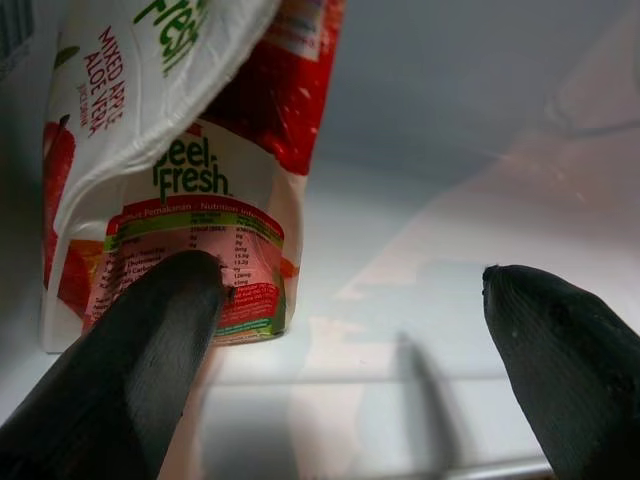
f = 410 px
Point (348, 307) sits 5.7 inches from the camera.
The direct distance between point (277, 254) and point (625, 114) works out to 11.1 inches.
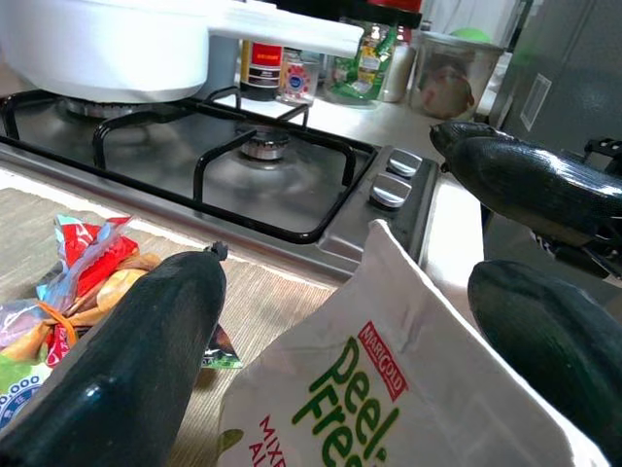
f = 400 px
Point (97, 92) sits 13.0 inches from the camera.
The direct distance between point (228, 15) and point (441, 276) works out to 12.9 inches.
